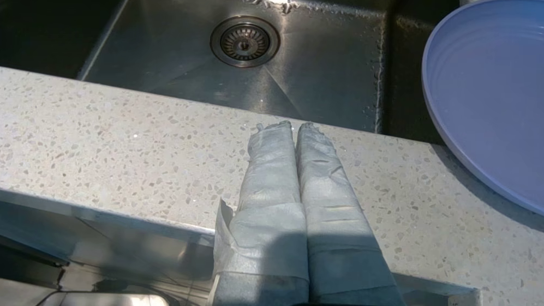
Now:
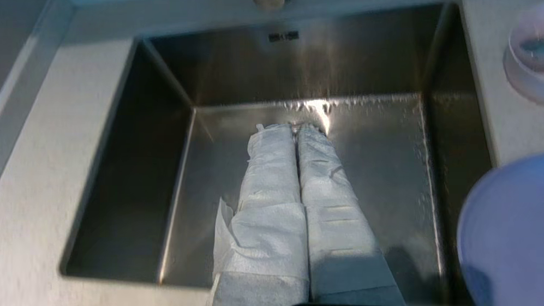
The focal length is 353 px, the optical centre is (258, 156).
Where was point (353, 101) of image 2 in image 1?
[315, 6]
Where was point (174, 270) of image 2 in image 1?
hidden
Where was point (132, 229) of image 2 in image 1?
[25, 63]
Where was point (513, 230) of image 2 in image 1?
[476, 75]
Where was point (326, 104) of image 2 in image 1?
[286, 3]
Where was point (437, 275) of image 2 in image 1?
hidden
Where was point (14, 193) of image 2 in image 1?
out of view
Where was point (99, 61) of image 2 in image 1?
out of view
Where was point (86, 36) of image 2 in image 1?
out of view
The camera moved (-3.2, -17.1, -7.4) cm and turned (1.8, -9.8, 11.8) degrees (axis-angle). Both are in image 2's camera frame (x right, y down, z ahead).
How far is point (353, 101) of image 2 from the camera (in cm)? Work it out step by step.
In image 1: (315, 6)
Lens distortion: small
Corrected for the turn = (315, 6) rotated by (-1.8, 9.8, -11.8) degrees = (345, -1)
Shift in y = -1 - 101 = -102 px
Pixels from centre = -1 - 156 = -157 px
Depth = (focal length * move down - pixels from centre * move ahead) / shift = (353 * (-17.1) - (-157) * (-7.4)) / (-102) = (-6036.3 - 1161.8) / (-102) = -7198.1 / (-102) = 70.6 cm
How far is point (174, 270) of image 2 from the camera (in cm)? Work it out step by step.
In image 1: hidden, so can't triangulate
Estimated depth: about 64.9 cm
